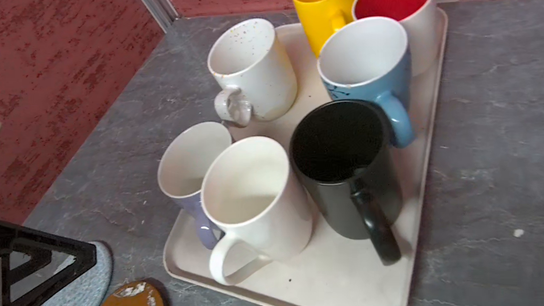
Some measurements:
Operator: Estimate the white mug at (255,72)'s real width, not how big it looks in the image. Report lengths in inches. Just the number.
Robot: 3.6
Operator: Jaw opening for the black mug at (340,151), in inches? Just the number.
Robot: 2.9
